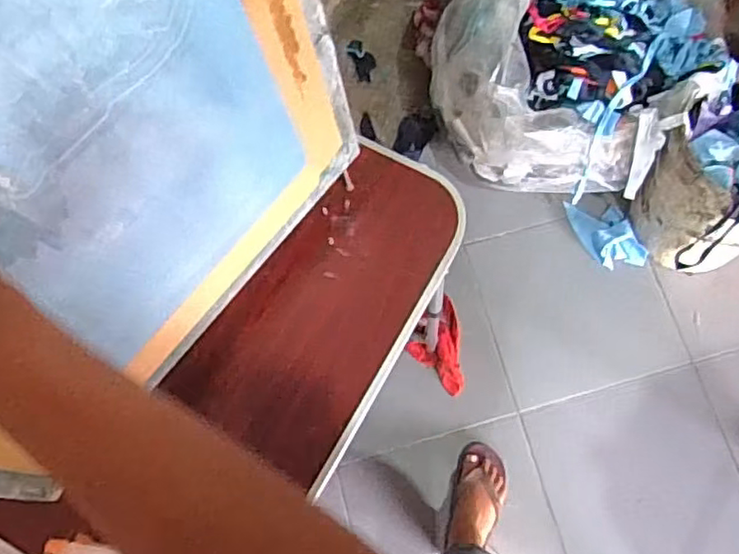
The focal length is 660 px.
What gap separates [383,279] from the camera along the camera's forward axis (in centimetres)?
77.4

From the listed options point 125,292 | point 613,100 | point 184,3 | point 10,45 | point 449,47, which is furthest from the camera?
point 449,47

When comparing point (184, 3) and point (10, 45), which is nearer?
point (10, 45)

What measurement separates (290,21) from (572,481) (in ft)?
3.778

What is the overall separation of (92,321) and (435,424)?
99.2 cm

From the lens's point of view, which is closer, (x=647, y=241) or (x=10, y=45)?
(x=10, y=45)

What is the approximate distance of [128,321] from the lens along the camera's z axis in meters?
0.589

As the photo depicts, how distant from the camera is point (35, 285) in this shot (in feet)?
1.552

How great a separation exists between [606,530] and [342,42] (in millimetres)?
1280

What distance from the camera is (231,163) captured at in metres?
0.582

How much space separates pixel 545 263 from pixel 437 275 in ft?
2.597

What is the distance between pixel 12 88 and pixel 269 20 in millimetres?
200

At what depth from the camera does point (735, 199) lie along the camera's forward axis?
43.79 inches

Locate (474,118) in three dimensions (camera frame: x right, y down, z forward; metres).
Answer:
(0.212, -0.314, 1.308)

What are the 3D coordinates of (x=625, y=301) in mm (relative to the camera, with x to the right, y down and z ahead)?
(574, 55, 1436)

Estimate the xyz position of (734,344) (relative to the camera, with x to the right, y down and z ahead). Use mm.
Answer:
(835, 154, 1448)

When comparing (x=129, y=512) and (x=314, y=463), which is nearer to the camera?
(x=129, y=512)

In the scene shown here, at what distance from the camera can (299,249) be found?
31.35 inches

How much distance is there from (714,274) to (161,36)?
1.329m

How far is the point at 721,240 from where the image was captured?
47.94 inches

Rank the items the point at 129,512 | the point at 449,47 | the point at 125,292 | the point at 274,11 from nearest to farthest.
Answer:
the point at 129,512
the point at 274,11
the point at 125,292
the point at 449,47

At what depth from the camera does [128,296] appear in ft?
1.872

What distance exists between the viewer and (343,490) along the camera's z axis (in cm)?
130.6
